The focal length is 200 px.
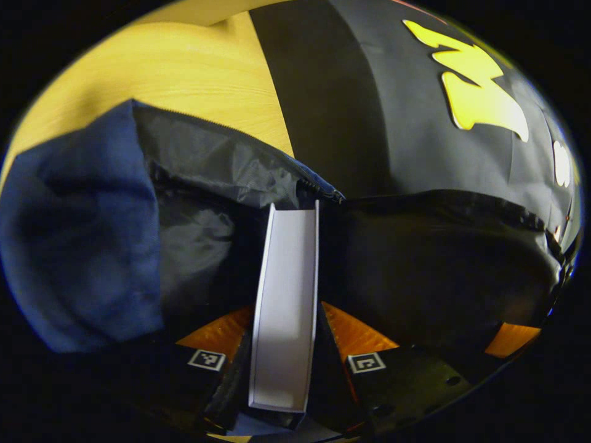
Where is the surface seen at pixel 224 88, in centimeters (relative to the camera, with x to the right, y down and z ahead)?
(-9.4, -20.1, 18.8)

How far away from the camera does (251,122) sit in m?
0.251

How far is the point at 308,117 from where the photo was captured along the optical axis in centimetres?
30.6

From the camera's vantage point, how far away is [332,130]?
31.1cm

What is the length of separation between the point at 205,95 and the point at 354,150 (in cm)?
26.5

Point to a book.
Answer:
[287,289]

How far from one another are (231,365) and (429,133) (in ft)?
1.347

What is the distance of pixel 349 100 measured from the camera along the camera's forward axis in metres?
0.262

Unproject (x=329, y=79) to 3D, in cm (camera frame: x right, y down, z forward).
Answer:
(5.8, -27.6, 24.6)

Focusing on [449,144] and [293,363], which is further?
[449,144]

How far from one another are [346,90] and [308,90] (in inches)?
2.64

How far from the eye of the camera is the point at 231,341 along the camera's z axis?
8.2 cm

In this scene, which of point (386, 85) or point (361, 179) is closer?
point (386, 85)

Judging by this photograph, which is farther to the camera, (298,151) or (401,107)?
(298,151)

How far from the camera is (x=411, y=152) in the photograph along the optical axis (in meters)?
0.285

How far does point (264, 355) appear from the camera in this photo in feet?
0.283

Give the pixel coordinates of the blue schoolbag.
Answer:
(82, 234)

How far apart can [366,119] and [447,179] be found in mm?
211

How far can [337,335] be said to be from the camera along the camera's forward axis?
0.091m
